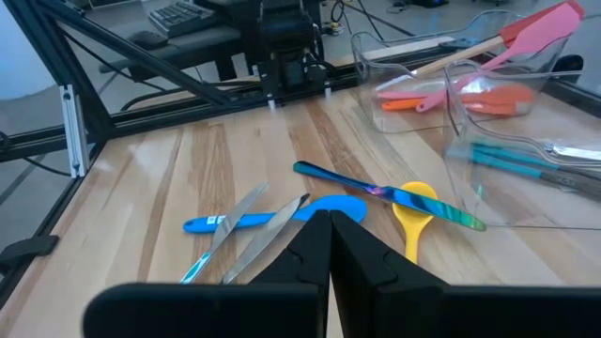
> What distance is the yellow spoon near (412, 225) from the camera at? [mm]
294mm
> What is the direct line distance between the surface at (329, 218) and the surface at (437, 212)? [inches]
9.2in
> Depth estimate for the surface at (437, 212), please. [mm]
294mm
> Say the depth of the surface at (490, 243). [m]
0.278m
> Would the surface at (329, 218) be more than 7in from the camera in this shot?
no
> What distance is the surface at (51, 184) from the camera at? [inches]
18.2in
